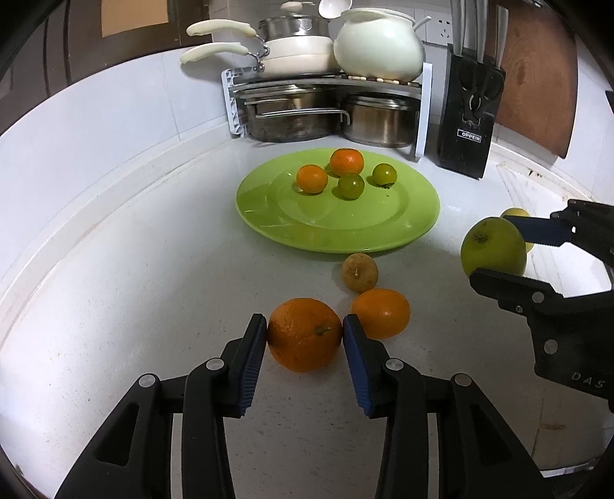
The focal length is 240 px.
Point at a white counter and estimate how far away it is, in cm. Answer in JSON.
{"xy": [134, 288], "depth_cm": 18.0}
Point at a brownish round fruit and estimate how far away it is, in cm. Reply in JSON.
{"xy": [360, 272], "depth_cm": 15.2}
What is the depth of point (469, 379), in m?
0.060
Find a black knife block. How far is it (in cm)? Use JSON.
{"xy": [470, 127], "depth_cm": 25.6}
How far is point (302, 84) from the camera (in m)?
0.325
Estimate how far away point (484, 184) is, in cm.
28.8
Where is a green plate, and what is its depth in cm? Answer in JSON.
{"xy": [403, 227], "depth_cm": 19.4}
